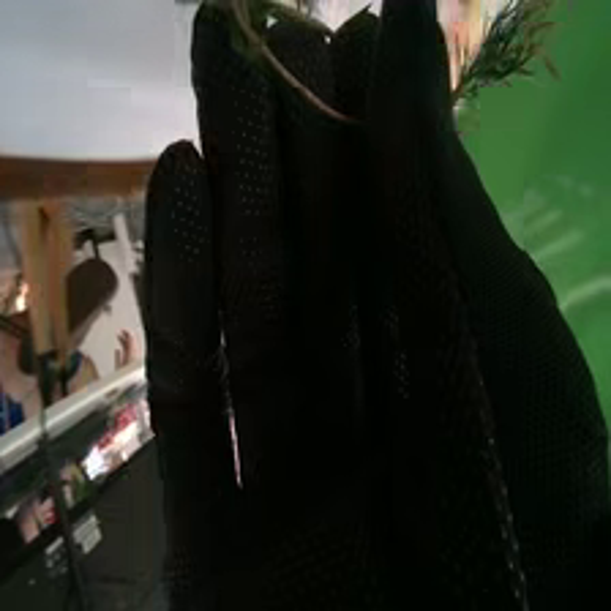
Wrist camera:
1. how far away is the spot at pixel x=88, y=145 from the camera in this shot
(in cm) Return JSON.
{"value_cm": 14.2}
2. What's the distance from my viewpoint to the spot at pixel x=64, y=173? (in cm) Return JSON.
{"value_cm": 14.3}
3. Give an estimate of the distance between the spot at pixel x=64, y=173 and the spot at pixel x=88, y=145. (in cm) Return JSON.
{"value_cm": 1.4}
